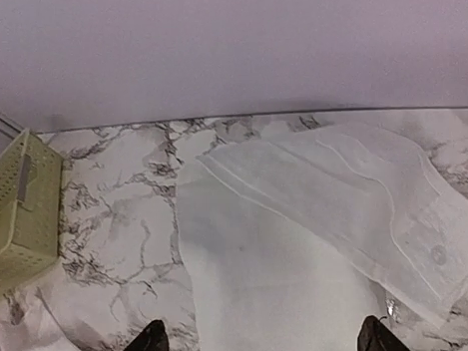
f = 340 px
Q: left or right for the pale green basket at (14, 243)
Answer in JSON.
A: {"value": "left"}
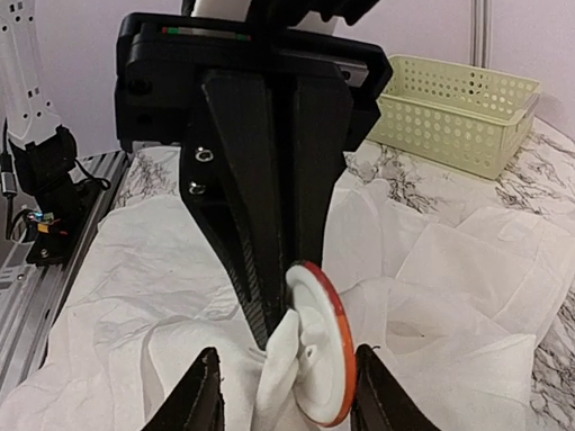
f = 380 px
Q: left or right for the pale green basket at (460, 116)
Answer in JSON.
A: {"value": "right"}
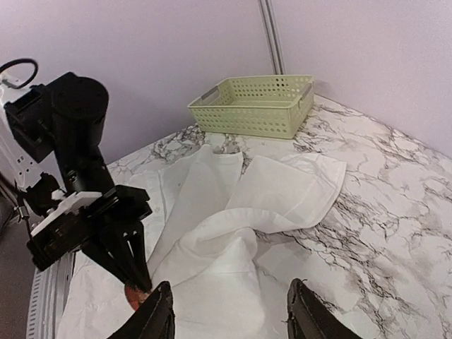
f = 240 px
Q: left or right for the pale green basket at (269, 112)
Answer in JSON.
A: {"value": "right"}
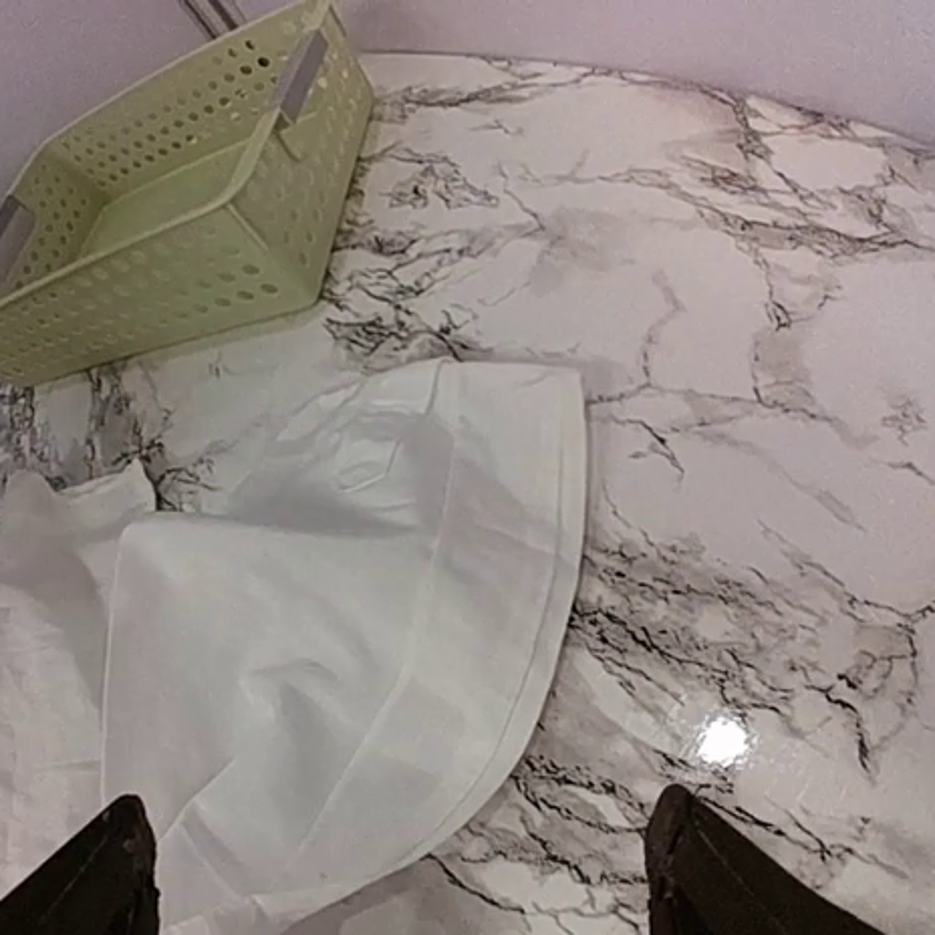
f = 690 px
Q: left or right for the pale green basket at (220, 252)
Answer in JSON.
A: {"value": "left"}
